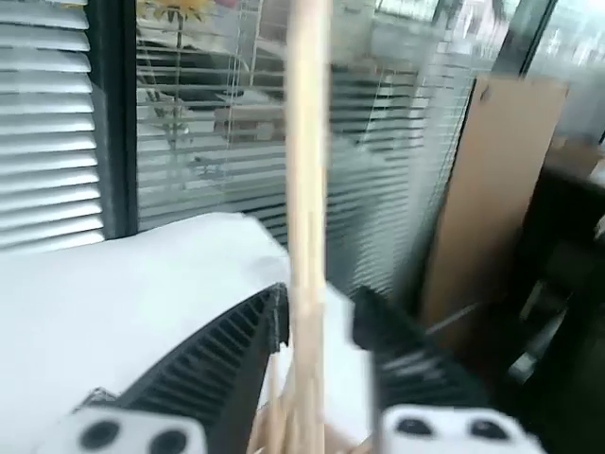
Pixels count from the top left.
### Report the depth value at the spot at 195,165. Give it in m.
Approximately 0.690 metres.

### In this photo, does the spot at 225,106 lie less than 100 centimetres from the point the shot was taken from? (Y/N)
Y

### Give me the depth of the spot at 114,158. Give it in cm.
It's about 58.2 centimetres away.

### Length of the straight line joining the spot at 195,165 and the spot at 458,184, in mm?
About 640 millimetres apart.

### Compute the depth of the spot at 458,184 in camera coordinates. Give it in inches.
Roughly 40.3 inches.

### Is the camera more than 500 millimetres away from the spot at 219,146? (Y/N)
Y

